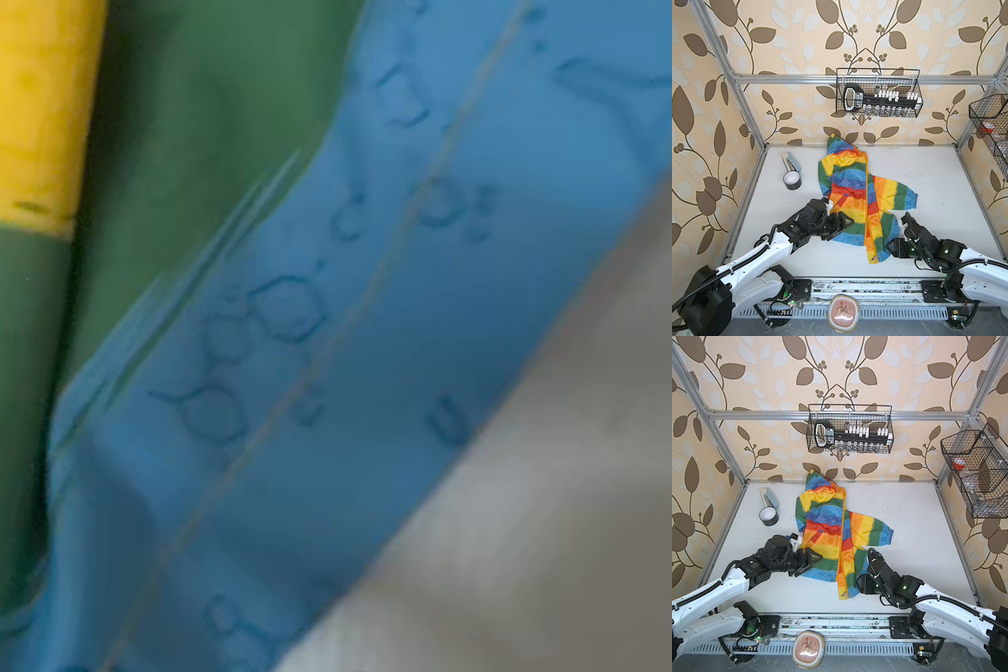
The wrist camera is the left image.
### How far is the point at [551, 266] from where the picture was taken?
11.0 cm

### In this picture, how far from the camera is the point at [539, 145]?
10.6 cm

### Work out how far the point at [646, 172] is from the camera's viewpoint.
10.2 cm

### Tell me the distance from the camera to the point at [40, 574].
12.7 cm

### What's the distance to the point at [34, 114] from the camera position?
11.7 cm

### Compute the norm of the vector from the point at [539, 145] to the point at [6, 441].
7.7 cm

